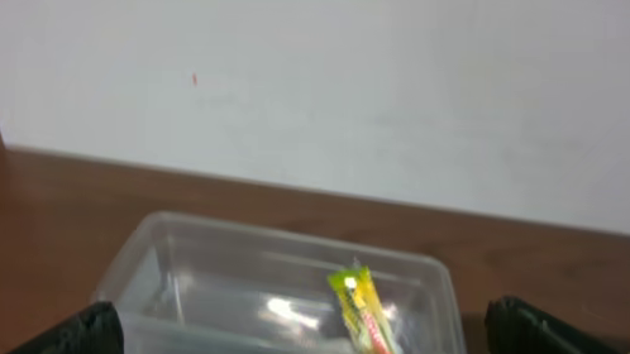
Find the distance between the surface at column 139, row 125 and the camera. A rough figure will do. Roughly 65 centimetres
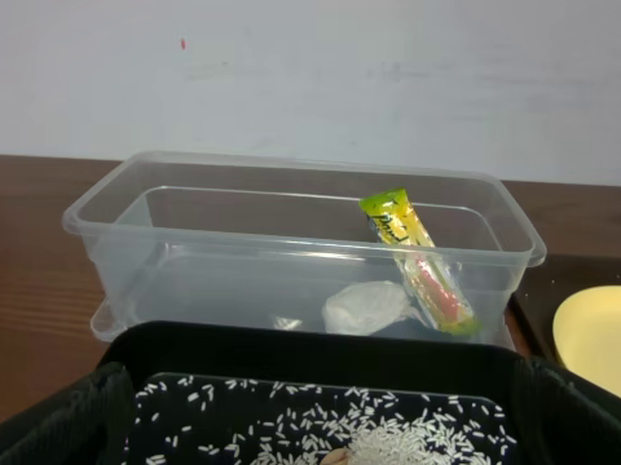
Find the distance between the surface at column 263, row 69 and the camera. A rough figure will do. Roughly 55 centimetres
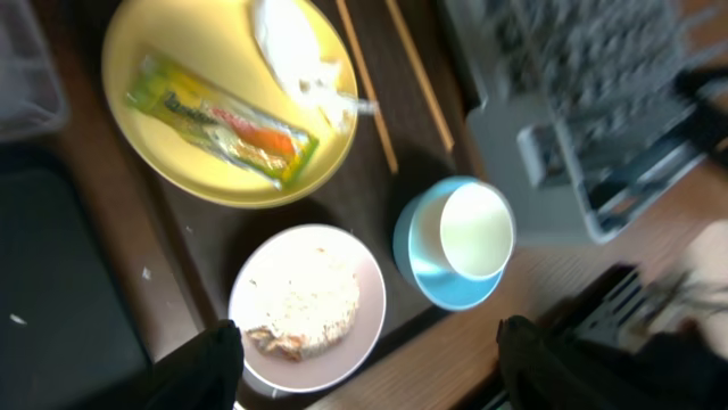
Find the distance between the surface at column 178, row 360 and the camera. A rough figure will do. Roughly 7 centimetres
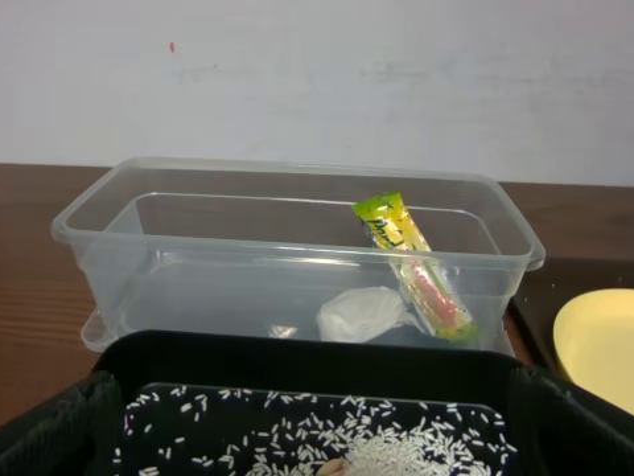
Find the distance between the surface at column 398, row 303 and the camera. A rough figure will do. Roughly 30 centimetres
